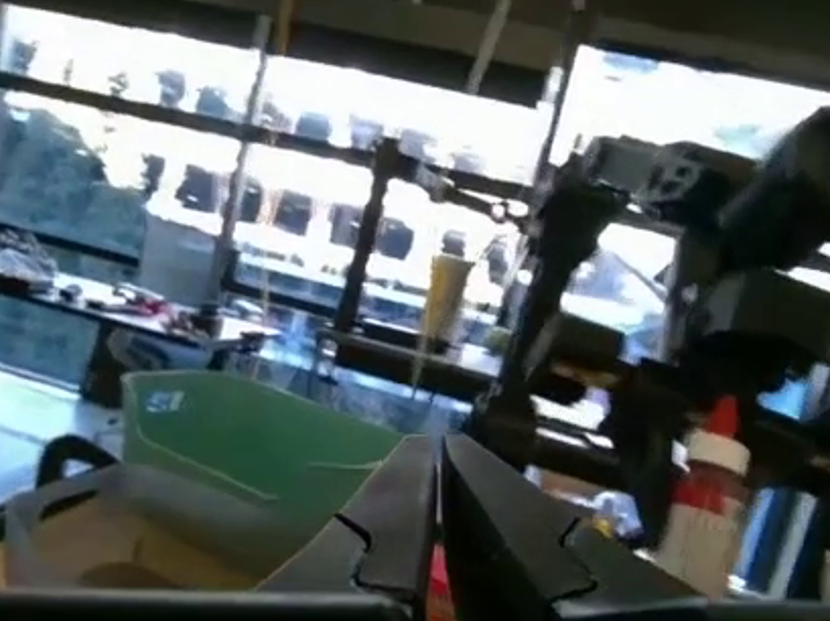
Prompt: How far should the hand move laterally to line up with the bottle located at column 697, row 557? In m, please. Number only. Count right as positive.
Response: +0.139

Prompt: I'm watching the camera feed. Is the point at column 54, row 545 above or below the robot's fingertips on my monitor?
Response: below

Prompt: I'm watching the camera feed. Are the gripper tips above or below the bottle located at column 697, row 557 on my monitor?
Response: above

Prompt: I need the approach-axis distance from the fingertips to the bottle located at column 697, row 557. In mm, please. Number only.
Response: 153

